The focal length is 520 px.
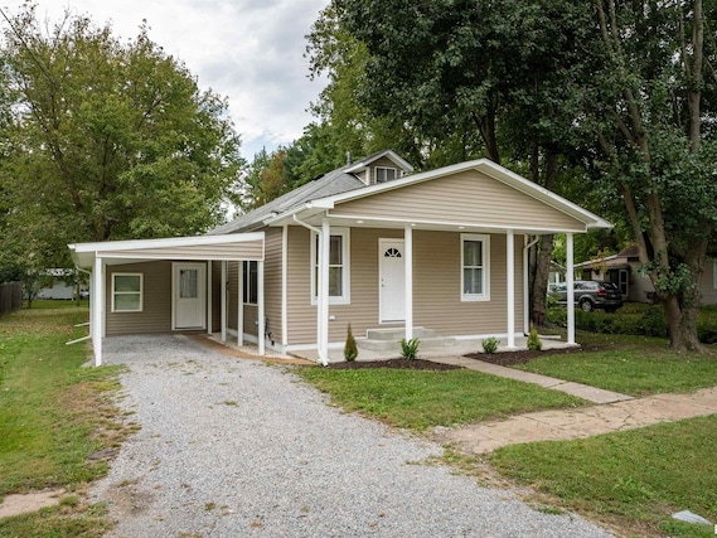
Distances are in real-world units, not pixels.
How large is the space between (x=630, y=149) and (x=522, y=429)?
29.8ft

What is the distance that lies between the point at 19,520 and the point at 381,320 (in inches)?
349

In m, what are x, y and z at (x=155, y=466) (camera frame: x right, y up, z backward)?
(-1.70, -1.65, -4.34)

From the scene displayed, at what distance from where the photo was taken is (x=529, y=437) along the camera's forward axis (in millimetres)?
5199

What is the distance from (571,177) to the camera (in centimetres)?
1755

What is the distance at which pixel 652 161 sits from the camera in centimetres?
1119

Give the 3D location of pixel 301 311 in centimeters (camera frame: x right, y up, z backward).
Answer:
(-119, -90, -1089)

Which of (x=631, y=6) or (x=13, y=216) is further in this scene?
(x=13, y=216)

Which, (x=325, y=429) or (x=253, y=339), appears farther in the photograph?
(x=253, y=339)

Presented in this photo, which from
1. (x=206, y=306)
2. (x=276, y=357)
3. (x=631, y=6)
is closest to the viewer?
(x=276, y=357)

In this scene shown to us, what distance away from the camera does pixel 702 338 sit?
1392 cm

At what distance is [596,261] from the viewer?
2993 cm

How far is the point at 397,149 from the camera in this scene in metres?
19.1

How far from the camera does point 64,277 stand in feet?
81.5

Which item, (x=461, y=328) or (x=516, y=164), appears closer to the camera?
(x=461, y=328)

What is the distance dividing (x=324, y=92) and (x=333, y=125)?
1317 millimetres

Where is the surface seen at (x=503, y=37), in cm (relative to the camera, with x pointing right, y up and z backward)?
(348, 557, -1257)

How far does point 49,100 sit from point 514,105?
15855 mm

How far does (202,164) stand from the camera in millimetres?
22832

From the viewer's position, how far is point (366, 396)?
689 cm

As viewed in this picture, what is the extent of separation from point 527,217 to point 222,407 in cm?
803

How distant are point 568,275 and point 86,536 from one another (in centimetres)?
1084

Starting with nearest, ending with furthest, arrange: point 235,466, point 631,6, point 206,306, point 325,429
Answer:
1. point 235,466
2. point 325,429
3. point 631,6
4. point 206,306
